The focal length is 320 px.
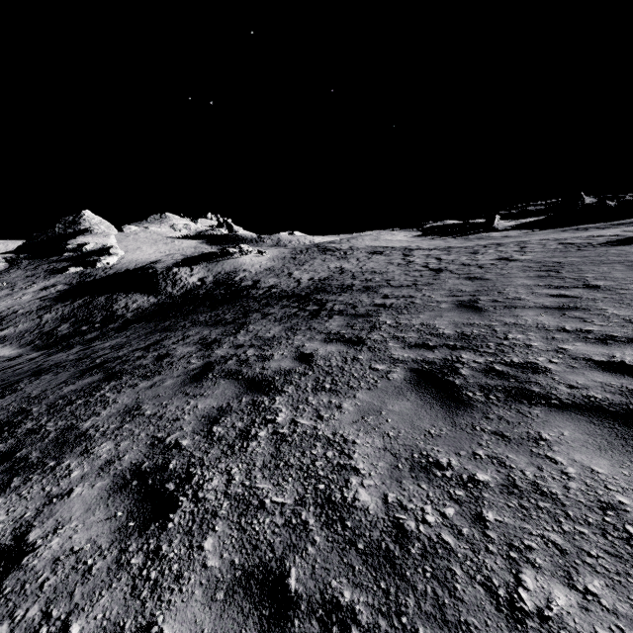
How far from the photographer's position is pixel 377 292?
1121cm

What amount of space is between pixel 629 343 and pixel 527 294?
376 centimetres

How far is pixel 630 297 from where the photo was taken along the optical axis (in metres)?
6.09

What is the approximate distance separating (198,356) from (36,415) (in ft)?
9.22

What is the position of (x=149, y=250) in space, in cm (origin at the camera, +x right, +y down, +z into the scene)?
(-3039, -1199, 5772)

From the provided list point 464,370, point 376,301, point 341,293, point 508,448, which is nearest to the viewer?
point 508,448

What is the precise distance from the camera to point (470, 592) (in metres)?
1.57

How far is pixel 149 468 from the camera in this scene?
3.08m

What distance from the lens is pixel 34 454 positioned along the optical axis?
3.80 meters

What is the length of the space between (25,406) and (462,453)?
24.1 ft

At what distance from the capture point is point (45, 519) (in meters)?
2.60

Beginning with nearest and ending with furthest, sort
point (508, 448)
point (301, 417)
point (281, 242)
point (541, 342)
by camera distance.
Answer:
point (508, 448)
point (301, 417)
point (541, 342)
point (281, 242)

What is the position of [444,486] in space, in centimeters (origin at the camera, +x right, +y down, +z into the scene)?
(91, 121, 226)

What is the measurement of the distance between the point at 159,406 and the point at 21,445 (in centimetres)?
170

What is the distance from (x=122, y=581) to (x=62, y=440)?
9.56ft

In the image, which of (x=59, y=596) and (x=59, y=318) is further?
(x=59, y=318)

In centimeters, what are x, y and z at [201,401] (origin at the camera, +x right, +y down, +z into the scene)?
(-163, 120, 448)

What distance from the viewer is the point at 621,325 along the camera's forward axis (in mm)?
4711

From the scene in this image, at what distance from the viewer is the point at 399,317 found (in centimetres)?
730

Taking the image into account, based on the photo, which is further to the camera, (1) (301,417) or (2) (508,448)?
(1) (301,417)

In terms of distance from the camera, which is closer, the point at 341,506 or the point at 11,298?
the point at 341,506

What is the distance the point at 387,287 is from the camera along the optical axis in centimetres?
1195

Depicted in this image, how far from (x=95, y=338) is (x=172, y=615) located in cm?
1840
